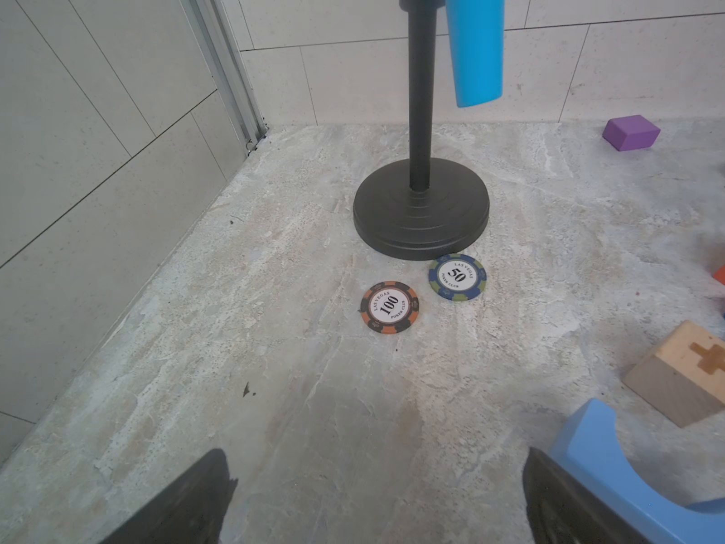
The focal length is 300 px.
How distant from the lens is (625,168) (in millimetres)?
259

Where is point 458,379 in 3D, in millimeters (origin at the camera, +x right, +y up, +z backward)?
(55, -57, -167)

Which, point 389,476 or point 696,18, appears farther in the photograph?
point 696,18

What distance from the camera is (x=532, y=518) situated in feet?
0.269

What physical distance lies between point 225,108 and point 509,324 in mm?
409

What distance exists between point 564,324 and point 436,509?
12.2 centimetres

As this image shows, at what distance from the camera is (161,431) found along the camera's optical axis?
17.5cm

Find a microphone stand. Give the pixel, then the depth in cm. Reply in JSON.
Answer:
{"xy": [421, 212], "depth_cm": 23.8}

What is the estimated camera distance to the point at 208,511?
0.080 m

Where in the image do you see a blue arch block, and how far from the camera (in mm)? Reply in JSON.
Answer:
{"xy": [622, 461], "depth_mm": 108}

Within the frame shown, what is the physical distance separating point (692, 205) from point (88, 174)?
48.6cm

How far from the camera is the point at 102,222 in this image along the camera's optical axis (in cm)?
28.4

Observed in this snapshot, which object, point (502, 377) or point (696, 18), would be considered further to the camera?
point (696, 18)

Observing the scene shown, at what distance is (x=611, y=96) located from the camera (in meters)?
0.313

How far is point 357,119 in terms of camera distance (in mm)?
402

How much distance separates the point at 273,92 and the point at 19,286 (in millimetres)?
320

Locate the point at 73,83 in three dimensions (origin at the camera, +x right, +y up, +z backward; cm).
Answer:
(-23.0, 14.1, -26.1)

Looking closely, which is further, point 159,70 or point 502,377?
point 159,70

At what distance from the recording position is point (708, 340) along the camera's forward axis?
0.131 metres
